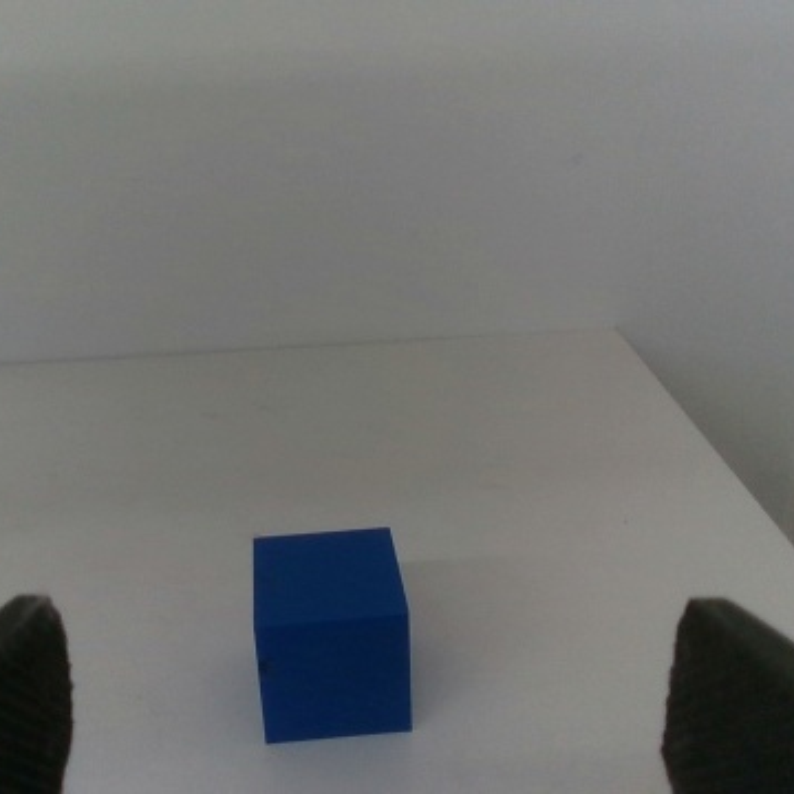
Along the tool axis, the blue cube sits beyond the tool tip by 191 millimeters.
Taken left-right from the claw, the blue cube is located 3 millimeters to the left.
